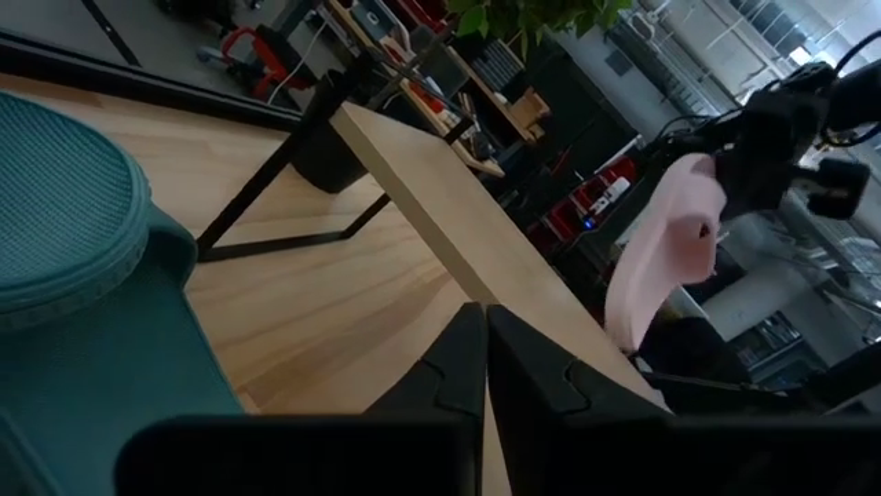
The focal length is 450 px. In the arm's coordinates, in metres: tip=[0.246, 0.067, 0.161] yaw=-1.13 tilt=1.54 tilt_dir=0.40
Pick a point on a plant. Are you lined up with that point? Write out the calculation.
Plant: at (525, 21)
Where the gripper would land if it went straight down: below the picture
Gap right in the picture ≈ -0.028 m
Gap up in the picture ≈ 0.396 m
Picture right, in the arm's axes = (cos(yaw), sin(yaw)) = (cos(-1.13), sin(-1.13)) = (0.427, -0.904)
Picture up, in the arm's axes = (-sin(yaw), cos(yaw)) = (0.904, 0.427)
Move = gap right × picture right + gap up × picture up = -0.028 × (0.427, -0.904) + 0.396 × (0.904, 0.427) = (0.346, 0.194) m
Goal = tip + move = (0.246, 0.067) + (0.346, 0.194) = (0.592, 0.261) m
Distance to move = √(0.346² + 0.194²) = 0.397 m
Lined up (within 0.02 m)? 0.397 ≥ 0.02, so no
